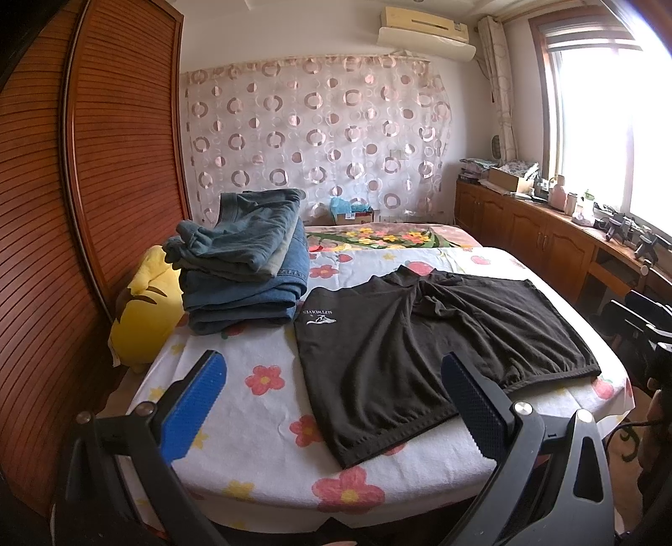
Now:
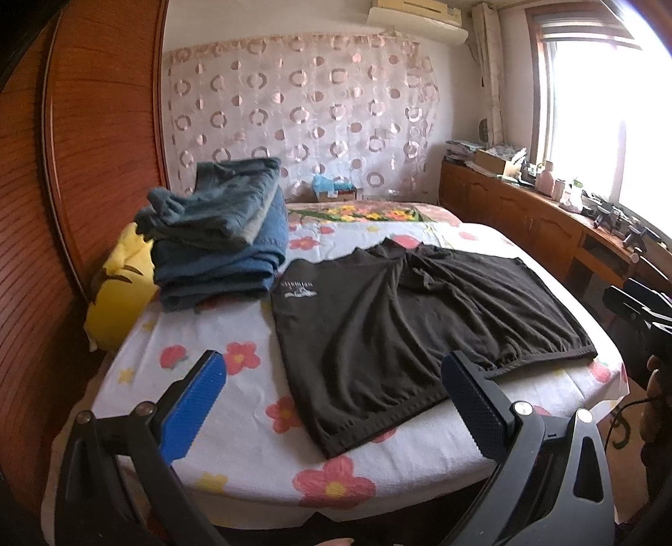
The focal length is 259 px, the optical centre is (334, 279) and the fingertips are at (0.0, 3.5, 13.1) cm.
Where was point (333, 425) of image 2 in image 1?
[350, 440]
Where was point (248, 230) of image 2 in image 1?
[272, 263]
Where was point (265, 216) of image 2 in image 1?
[288, 249]
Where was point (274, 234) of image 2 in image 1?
[296, 266]
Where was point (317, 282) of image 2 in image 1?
[336, 310]
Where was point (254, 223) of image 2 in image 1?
[278, 255]
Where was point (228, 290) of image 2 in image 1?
[253, 317]
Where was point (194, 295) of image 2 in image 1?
[221, 321]
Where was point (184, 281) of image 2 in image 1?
[212, 308]
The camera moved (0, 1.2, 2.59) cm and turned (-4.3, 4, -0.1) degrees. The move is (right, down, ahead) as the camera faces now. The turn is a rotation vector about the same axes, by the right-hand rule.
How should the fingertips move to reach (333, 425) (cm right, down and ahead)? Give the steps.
Same point in image 1: (350, 440)
Lens distortion: too large to triangulate
Depth ≈ 16.4 cm
Right of the camera ≈ 0.0 cm
Down from the camera ≈ 10.5 cm
From the fingertips = (right, down, depth) - fingertips = (0.0, 10.5, 16.4) - (0.0, 3.5, 13.1) = (0.0, 7.0, 3.3) cm
Would the fingertips close on that exact spot? no
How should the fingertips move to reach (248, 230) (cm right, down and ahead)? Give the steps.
Same point in image 1: (272, 263)
Lens distortion: too large to triangulate
Depth ≈ 27.4 cm
Right of the camera ≈ -9.5 cm
Down from the camera ≈ -5.4 cm
From the fingertips = (right, down, depth) - fingertips = (-9.5, -5.4, 27.4) - (0.0, 3.5, 13.1) = (-9.5, -8.9, 14.3) cm
Would the fingertips close on that exact spot? no
